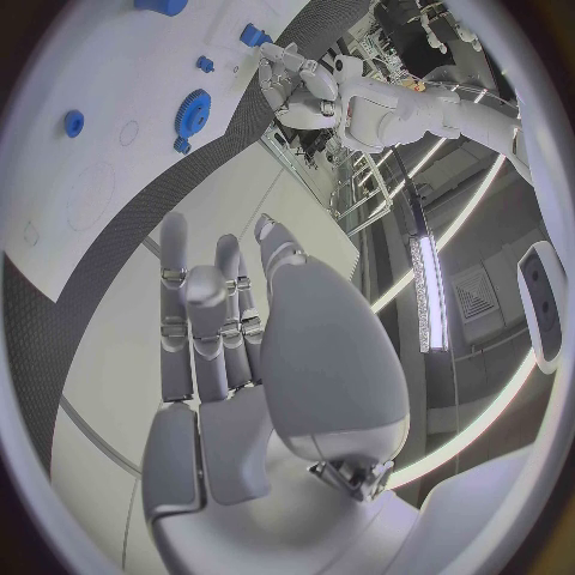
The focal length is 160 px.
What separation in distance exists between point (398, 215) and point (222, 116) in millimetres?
2655

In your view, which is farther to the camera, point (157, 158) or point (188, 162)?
point (188, 162)

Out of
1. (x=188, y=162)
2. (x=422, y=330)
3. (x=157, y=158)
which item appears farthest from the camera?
(x=422, y=330)

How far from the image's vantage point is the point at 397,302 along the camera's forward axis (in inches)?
65.51

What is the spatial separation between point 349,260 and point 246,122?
1114 millimetres

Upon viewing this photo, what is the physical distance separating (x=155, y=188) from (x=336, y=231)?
3.872 feet

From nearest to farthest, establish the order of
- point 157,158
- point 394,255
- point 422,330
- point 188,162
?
point 157,158
point 188,162
point 422,330
point 394,255

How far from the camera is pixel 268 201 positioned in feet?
3.290

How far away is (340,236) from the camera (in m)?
1.194

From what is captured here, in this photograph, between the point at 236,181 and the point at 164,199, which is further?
the point at 236,181

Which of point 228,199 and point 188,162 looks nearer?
point 188,162

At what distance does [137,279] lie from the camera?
0.750m

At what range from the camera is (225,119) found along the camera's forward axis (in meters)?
0.250

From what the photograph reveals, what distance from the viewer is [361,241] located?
2.153 meters

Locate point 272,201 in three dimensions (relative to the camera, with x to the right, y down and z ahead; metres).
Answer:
(-0.061, -0.451, 1.010)

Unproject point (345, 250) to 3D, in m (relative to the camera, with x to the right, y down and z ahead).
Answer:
(0.511, -0.230, 1.221)

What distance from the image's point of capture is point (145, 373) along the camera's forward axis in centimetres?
70.9

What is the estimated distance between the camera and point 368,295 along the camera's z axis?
186.6cm

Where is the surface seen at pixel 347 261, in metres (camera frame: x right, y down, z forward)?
(0.537, -0.163, 1.237)

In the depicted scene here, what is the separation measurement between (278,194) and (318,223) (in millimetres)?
330

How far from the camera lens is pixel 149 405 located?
0.720 metres

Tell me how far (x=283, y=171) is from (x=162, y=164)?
3.270ft

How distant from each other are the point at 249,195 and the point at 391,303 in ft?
6.027
